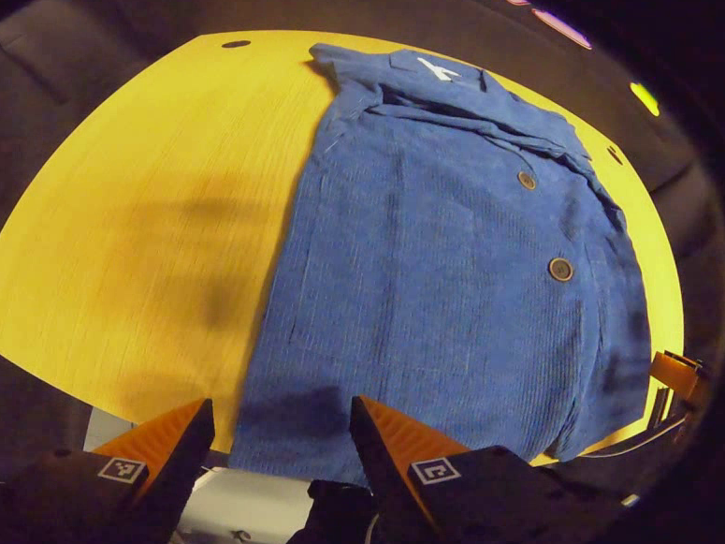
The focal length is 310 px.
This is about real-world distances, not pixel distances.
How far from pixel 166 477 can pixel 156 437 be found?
0.027 metres

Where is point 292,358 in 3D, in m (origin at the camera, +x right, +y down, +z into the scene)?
(-0.040, 0.057, 0.164)

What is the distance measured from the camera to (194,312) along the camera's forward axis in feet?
0.536

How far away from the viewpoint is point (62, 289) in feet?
0.464

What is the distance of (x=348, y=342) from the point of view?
17.6 centimetres

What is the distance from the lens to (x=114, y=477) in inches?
1.69

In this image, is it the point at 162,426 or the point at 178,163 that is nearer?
the point at 162,426

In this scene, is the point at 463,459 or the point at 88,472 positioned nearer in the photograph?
the point at 88,472

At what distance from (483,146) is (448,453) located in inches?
13.16

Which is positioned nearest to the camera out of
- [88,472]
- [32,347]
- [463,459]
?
[88,472]

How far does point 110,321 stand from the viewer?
0.479ft

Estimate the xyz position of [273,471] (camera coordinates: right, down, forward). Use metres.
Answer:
(-0.044, 0.132, 0.133)

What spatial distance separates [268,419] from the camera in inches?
5.75

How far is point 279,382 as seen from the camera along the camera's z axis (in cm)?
15.6

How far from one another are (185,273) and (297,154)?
14.1cm

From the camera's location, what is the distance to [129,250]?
16.7 centimetres

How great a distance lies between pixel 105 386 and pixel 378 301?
0.645ft

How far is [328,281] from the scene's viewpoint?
7.41 inches

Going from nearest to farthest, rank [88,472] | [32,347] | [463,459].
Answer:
[88,472], [463,459], [32,347]

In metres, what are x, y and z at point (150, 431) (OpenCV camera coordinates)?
(-0.082, 0.073, 0.081)

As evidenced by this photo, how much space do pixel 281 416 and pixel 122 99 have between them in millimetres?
444

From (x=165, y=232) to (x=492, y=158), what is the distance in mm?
332

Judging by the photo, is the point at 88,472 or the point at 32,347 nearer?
the point at 88,472
